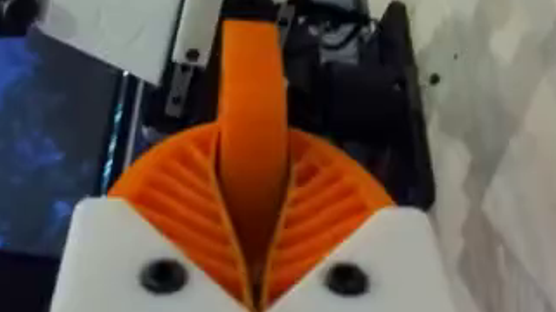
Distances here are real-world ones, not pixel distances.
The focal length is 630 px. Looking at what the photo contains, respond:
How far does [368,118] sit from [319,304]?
0.366 meters

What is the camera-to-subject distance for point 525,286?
341mm

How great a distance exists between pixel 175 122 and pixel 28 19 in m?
0.112

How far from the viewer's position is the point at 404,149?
1.586ft

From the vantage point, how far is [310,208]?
6.46 inches

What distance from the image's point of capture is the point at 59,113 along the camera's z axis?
2372mm

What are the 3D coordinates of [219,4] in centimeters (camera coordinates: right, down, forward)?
(-3.0, -7.7, 31.7)

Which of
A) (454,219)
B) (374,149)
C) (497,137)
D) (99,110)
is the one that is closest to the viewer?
(497,137)

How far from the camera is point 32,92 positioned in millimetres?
2371

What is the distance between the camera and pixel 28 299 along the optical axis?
5.928 feet

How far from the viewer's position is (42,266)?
1858 mm

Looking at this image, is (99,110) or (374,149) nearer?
(374,149)

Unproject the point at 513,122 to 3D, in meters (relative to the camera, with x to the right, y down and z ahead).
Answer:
(0.134, -0.020, 0.371)

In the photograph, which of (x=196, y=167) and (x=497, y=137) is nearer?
(x=196, y=167)

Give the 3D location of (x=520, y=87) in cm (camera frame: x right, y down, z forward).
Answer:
(13.8, -4.0, 37.0)

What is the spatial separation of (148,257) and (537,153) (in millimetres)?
265

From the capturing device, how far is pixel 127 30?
35.4 centimetres

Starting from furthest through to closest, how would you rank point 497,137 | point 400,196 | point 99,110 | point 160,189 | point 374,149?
point 99,110, point 374,149, point 400,196, point 497,137, point 160,189

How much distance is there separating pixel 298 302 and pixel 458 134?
322mm

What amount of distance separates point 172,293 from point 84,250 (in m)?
0.023

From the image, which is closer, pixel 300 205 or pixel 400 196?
pixel 300 205

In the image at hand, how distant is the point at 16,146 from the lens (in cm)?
229.4

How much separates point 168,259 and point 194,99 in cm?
21.4
